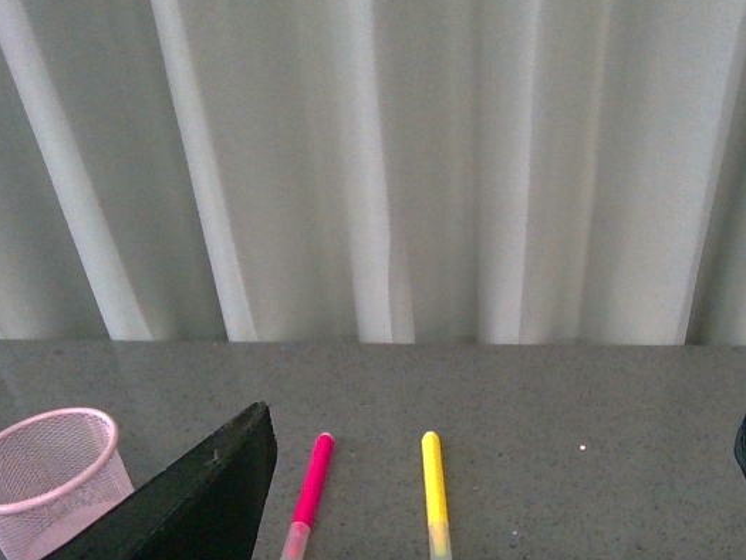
| end-effector offset to the pink pen | Left 4.7 inches, then down 11.5 inches, then forward 9.1 inches |
